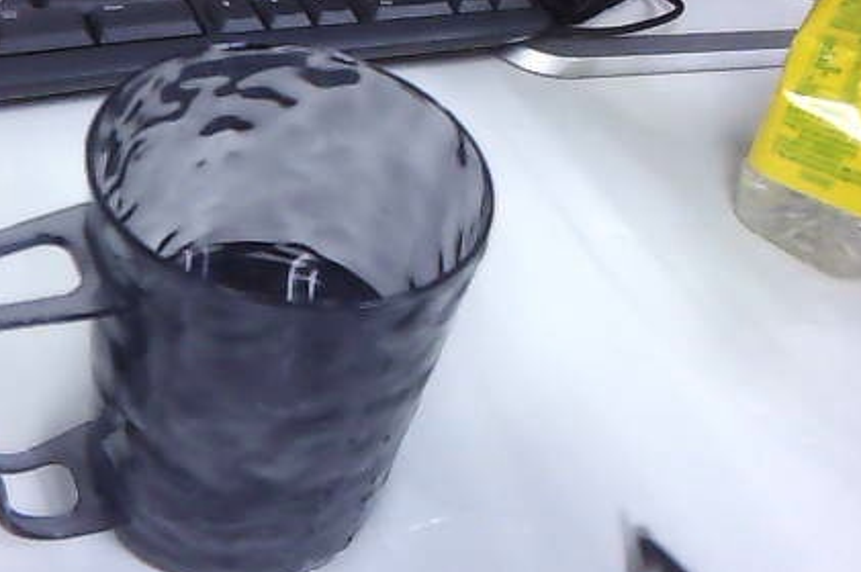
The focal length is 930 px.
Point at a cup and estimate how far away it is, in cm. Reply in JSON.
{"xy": [275, 329], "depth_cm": 14.8}
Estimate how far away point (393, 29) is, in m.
0.360
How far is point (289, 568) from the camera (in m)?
0.206
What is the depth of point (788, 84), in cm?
31.7
